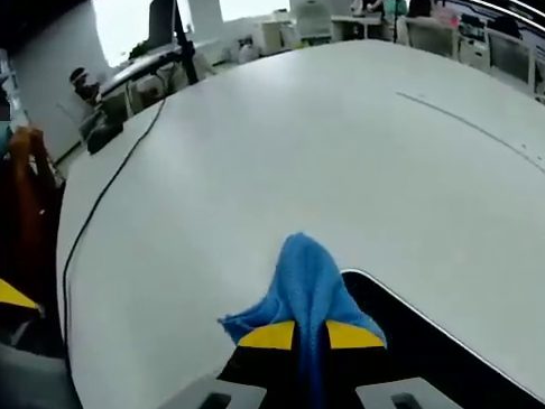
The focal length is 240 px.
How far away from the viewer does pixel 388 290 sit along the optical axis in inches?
4.88

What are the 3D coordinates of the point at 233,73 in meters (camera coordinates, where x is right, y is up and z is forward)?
(-0.106, 0.336, 0.539)

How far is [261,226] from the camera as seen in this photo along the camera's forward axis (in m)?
0.183

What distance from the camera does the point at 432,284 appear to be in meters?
0.123

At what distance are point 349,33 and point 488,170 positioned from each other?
4106 mm

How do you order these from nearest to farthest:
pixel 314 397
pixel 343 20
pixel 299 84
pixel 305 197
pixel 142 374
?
pixel 314 397 → pixel 142 374 → pixel 305 197 → pixel 299 84 → pixel 343 20

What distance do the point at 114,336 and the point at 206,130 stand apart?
0.277 meters

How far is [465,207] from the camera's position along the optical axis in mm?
156

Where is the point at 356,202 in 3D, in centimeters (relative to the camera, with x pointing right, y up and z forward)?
(6.7, 0.2, 18.3)

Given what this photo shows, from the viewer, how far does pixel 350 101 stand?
31.6cm

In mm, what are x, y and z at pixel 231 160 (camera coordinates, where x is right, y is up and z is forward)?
(-45, 47, 253)

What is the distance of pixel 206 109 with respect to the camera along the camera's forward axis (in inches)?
15.05

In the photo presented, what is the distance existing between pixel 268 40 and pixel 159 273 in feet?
14.486

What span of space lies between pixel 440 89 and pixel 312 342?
49.6 cm

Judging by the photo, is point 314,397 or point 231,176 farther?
point 231,176

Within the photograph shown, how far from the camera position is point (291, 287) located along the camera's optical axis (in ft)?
0.375

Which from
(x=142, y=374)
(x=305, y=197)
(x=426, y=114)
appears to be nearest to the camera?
(x=142, y=374)

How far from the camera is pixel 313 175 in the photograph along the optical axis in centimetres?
21.3

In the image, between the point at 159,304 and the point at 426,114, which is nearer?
the point at 159,304

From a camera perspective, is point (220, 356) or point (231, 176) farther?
point (231, 176)

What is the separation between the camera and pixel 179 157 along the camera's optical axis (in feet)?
0.931

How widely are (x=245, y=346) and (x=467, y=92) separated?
0.576m

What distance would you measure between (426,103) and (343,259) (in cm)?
31.6
